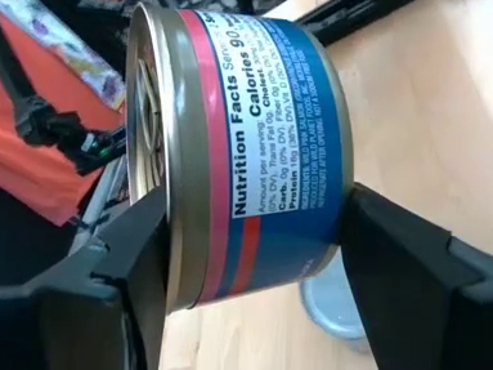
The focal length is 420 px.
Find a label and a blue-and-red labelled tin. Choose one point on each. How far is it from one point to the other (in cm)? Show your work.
Label: at (276, 172), depth ≈ 8.7 cm
Blue-and-red labelled tin: at (238, 130), depth ≈ 8.6 cm
Offset across the image ≈ 1.2 cm
Depth offset = 8.7 − 8.6 = 0.1 cm
Total distance = √(offset across the image² + depth offset²) = √(1.2² + 0.1²) = 1.2 cm
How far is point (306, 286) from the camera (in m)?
0.311
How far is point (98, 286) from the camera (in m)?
0.061
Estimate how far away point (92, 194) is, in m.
2.642
